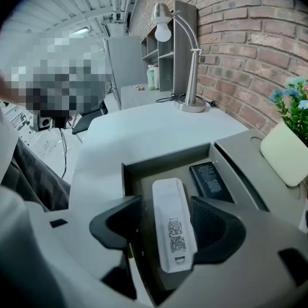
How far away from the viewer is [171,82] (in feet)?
2.081

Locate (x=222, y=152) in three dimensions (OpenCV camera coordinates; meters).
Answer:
(0.129, -0.003, 0.145)

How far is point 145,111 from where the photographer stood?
1.221ft

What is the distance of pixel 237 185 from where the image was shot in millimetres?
111

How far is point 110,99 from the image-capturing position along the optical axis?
3246 mm

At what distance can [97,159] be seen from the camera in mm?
217

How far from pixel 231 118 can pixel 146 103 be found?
45.0 cm

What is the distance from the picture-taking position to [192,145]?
216 mm

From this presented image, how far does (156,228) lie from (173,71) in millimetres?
898

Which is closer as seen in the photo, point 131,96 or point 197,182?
point 197,182

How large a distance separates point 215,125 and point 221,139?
0.152 m

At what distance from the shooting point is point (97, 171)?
195mm

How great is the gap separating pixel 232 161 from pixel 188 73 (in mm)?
561

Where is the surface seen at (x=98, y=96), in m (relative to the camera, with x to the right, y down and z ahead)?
(-0.854, -0.855, 1.158)

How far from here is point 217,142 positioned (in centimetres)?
15.2

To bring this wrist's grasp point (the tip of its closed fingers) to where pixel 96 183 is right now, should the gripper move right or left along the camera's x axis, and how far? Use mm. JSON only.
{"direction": "left", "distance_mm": 127}

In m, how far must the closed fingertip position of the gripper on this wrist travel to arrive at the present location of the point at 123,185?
0.053

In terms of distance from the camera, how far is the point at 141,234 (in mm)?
109

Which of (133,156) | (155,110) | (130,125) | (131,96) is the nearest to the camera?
(133,156)

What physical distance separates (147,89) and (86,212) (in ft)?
3.104

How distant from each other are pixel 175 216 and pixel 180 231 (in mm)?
20

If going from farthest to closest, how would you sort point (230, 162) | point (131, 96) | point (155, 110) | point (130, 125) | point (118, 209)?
1. point (131, 96)
2. point (155, 110)
3. point (130, 125)
4. point (230, 162)
5. point (118, 209)

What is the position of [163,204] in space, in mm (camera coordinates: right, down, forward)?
(12, 71, 116)

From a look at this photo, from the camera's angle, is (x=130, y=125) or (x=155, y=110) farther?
(x=155, y=110)

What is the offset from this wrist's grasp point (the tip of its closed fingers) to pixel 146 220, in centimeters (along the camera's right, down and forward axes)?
(-1.8, 4.9, 1.5)

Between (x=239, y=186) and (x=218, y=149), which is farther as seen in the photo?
(x=218, y=149)

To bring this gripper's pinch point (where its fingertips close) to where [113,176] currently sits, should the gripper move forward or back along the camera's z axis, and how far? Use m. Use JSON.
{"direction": "forward", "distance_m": 0.076}
